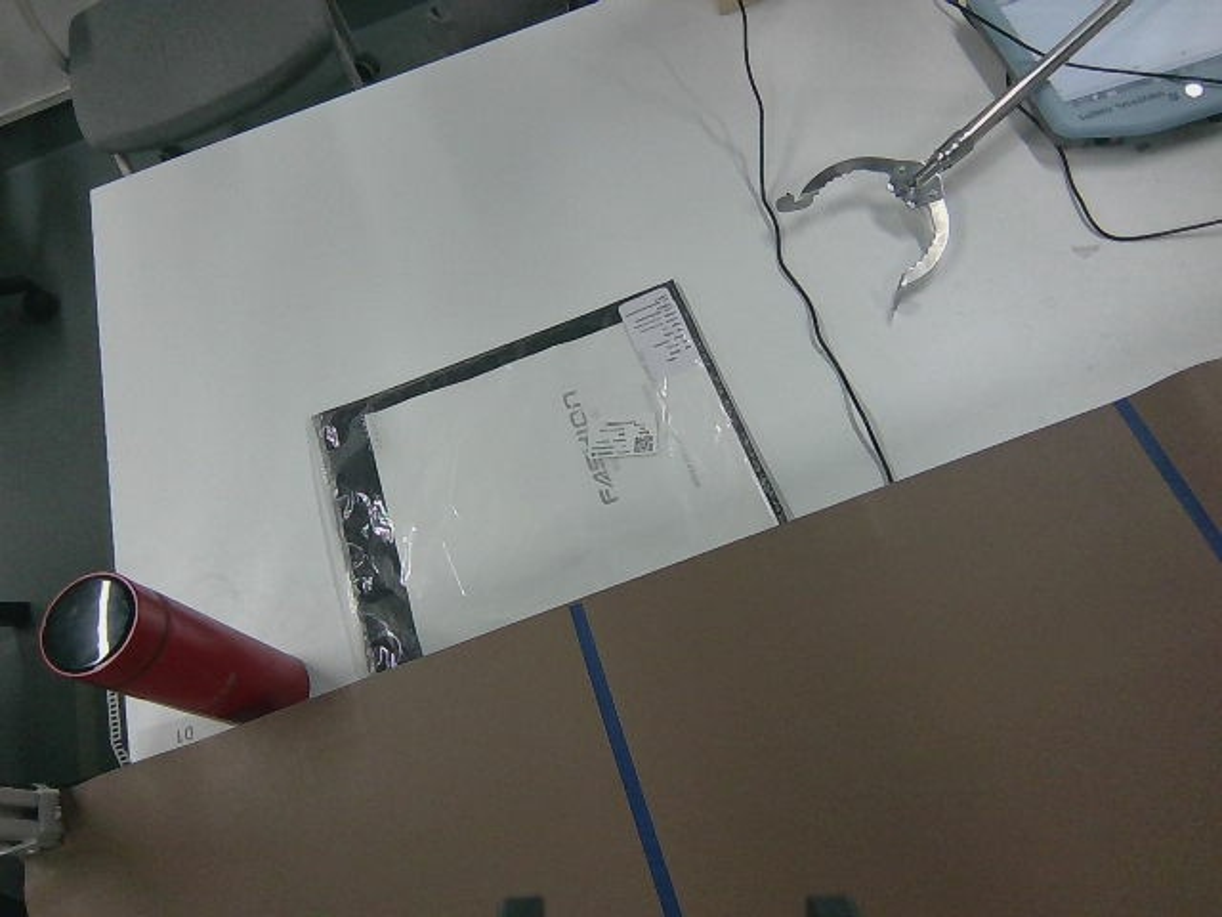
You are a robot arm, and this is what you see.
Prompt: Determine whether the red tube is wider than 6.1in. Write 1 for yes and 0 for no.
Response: 0

